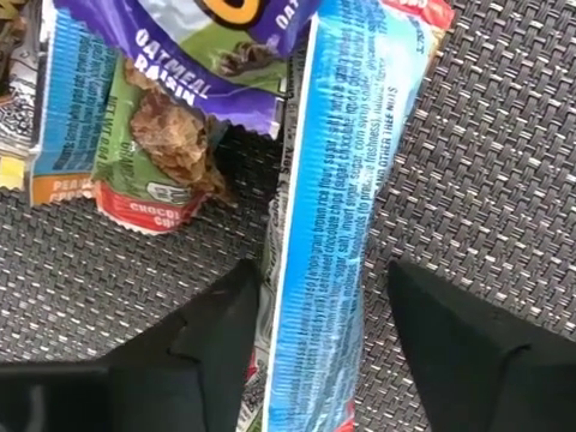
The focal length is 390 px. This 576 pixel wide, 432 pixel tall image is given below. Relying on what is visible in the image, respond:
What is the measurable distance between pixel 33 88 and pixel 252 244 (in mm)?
61

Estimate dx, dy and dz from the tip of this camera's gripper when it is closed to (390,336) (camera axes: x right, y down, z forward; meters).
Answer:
(0.016, 0.016, 0.001)

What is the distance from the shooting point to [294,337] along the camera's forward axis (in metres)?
0.08

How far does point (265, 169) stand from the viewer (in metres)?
0.10

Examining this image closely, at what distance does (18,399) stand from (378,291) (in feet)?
0.29

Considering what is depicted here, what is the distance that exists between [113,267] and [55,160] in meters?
0.04

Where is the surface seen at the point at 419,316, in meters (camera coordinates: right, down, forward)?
(0.029, 0.022, 0.085)

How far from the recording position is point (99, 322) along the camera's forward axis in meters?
0.12

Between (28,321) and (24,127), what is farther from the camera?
(28,321)

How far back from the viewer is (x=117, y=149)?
3.19 inches

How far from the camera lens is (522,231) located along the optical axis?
3.85 inches

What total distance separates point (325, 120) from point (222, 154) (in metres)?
0.05

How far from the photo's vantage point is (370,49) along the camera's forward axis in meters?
0.06

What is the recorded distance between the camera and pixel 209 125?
0.07 m

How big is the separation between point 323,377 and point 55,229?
89 millimetres

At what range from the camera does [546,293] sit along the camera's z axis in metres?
0.10

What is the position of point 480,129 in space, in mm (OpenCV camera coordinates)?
(47, -21, 94)

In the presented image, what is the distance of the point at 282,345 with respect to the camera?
3.08 inches

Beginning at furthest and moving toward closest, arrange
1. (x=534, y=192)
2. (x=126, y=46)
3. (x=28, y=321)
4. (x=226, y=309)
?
(x=28, y=321) > (x=534, y=192) > (x=226, y=309) > (x=126, y=46)

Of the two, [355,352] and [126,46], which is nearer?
[126,46]

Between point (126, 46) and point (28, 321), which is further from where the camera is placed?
point (28, 321)

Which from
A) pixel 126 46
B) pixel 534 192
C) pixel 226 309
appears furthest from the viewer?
pixel 534 192

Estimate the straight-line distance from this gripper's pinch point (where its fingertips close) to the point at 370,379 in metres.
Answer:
0.03

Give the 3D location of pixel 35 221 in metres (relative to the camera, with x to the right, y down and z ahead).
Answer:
(-0.075, 0.002, 0.117)

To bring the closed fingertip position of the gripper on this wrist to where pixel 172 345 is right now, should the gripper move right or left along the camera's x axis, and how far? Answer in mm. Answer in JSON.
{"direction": "left", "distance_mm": 31}

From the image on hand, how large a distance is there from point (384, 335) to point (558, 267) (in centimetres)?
4.9

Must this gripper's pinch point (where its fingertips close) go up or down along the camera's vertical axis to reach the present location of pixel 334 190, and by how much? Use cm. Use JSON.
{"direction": "up", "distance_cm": 2.2}
